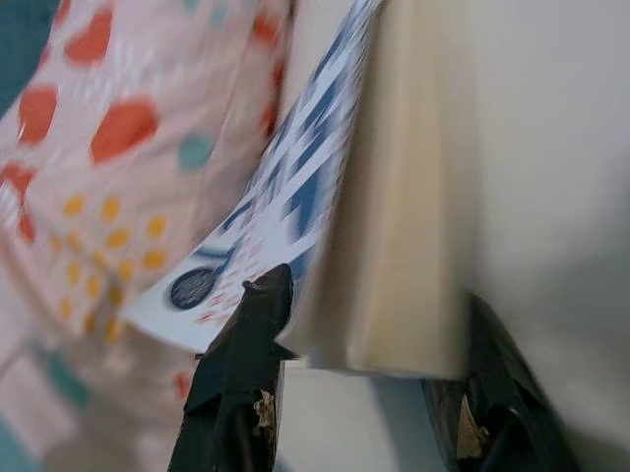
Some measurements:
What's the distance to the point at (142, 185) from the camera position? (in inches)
10.7 in.
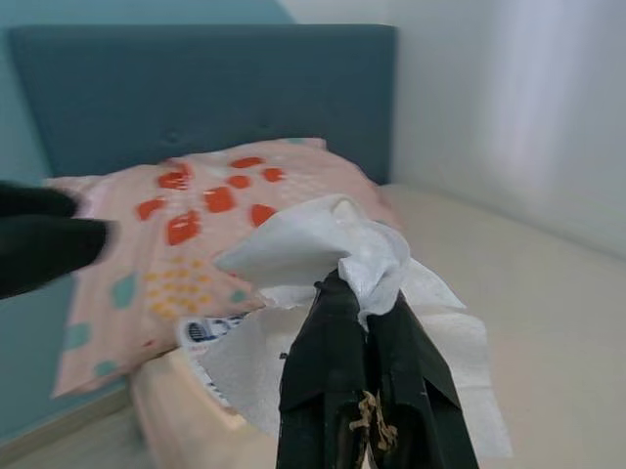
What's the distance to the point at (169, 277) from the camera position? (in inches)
24.9 in.
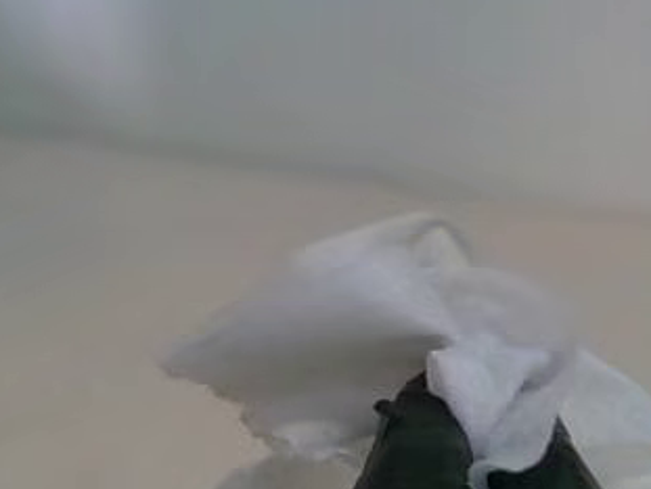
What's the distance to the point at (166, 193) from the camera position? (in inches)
31.9 in.
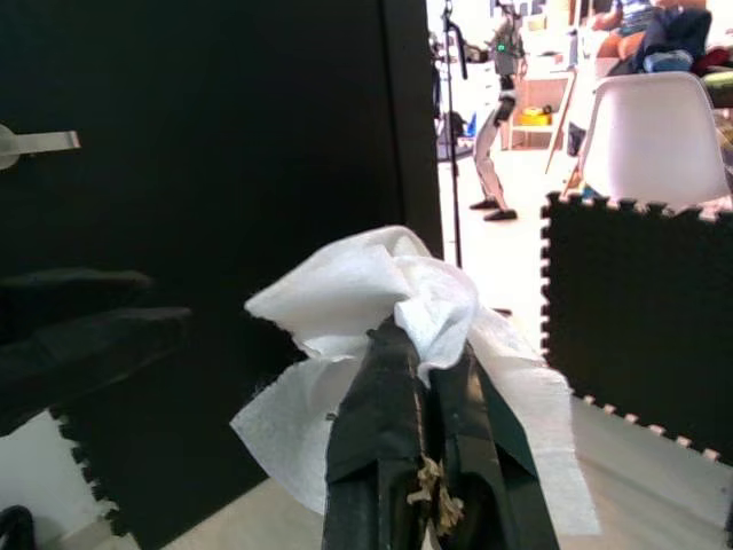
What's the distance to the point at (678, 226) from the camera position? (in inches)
33.2 in.
